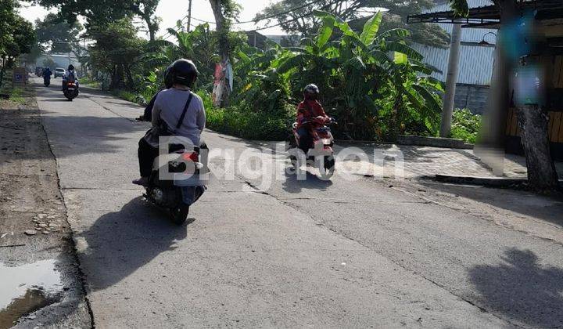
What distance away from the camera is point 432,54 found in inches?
1211

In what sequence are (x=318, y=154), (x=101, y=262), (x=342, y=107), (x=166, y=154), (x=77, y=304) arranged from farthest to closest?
(x=342, y=107) → (x=318, y=154) → (x=166, y=154) → (x=101, y=262) → (x=77, y=304)

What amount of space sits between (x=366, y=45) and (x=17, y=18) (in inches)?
591

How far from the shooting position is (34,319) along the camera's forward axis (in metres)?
3.48

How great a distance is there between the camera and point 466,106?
996 inches

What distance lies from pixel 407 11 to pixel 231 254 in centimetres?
3535

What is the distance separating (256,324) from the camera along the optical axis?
355cm

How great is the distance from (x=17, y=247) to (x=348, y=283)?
9.73 ft

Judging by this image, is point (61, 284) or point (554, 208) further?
point (554, 208)

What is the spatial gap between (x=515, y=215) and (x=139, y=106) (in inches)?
827

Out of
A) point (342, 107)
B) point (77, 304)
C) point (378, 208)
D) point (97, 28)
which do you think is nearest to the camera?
point (77, 304)

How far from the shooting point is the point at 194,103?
19.8ft

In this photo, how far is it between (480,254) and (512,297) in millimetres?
1143

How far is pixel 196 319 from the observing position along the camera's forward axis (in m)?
3.58

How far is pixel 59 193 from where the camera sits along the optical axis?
21.8 ft

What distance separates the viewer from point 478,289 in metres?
4.51

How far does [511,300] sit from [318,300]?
64.1 inches

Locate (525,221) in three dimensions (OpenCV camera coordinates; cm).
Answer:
(346, 80, 747)

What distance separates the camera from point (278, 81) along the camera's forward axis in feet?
55.0

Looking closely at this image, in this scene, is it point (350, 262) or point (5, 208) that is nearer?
point (350, 262)

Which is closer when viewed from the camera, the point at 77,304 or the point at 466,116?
the point at 77,304

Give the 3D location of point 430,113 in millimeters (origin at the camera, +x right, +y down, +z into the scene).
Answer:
(4544, -1538, 16062)

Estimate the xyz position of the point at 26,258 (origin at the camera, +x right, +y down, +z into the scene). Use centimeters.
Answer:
(-219, 80, 453)
